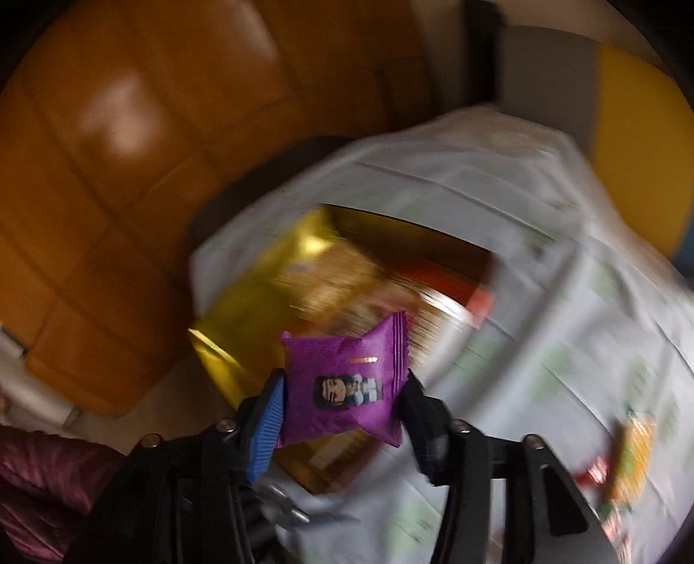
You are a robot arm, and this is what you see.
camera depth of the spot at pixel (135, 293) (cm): 77.3
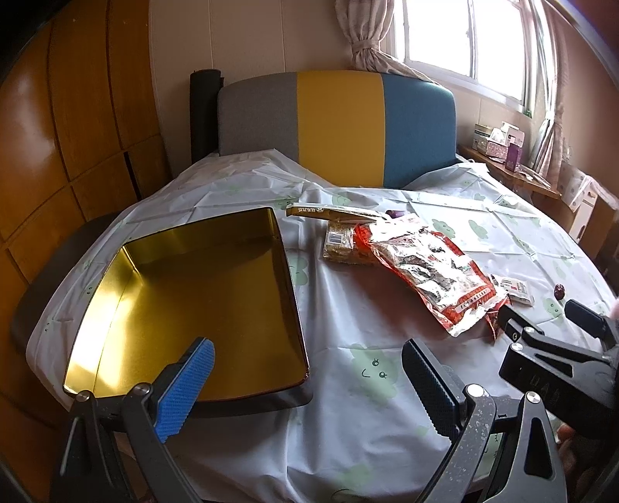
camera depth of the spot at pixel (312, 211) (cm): 34.0
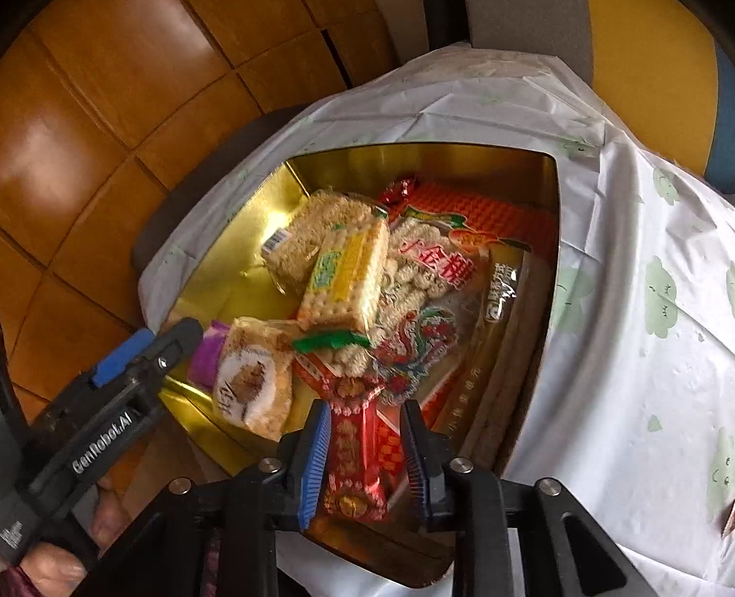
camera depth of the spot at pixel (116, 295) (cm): 61.3
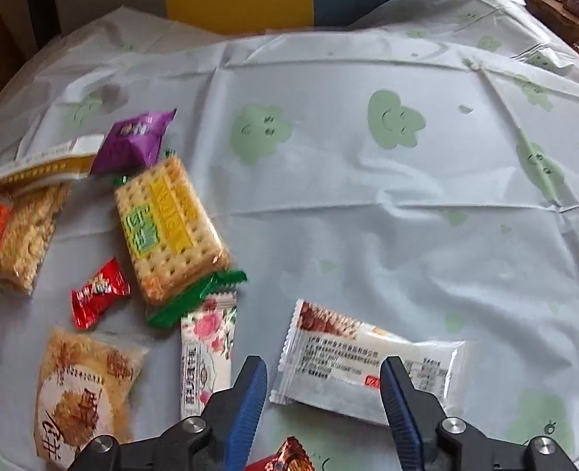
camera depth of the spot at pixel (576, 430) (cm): 9.4
